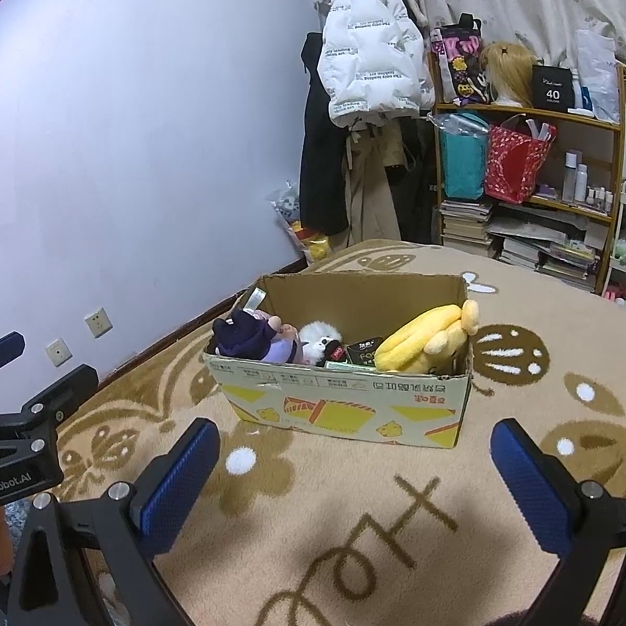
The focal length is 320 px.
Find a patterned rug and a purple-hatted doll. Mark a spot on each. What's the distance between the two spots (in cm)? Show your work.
Patterned rug: pixel (619, 452), depth ≈ 24.1 cm
Purple-hatted doll: pixel (252, 339), depth ≈ 26.7 cm
Difference across the image ≈ 39.1 cm
Depth difference = 26.7 - 24.1 = 2.6 cm
Total distance = √(difference across the image² + depth difference²) = √(39.1² + 2.6²) = 39.2 cm
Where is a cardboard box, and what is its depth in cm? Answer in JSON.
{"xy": [351, 400], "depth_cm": 27.0}
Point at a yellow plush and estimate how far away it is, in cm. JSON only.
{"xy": [422, 337], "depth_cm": 23.8}
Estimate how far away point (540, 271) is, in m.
1.10
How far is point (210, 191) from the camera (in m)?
1.08
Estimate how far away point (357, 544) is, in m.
0.23
